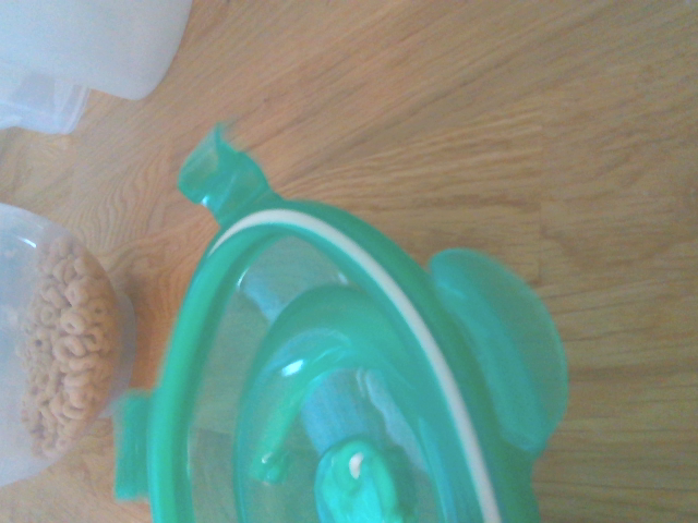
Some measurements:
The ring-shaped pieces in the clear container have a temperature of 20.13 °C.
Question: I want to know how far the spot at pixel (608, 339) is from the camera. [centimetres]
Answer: roughly 15.4 cm

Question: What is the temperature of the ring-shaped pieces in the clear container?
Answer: 20.13 °C

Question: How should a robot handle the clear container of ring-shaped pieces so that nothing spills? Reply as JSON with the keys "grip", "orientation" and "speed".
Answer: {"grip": "gentle but firm on the outer sides", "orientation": "keep upright", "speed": "slow"}

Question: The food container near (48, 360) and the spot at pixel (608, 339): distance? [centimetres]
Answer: roughly 28.5 cm

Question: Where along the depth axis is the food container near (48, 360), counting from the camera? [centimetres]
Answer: roughly 33.9 cm

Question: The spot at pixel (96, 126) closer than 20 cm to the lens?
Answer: no

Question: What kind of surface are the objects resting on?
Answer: On a wood-grain surface

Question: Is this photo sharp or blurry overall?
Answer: The photo is somewhat blurry and soft, with smeared edges on the nearby objects.

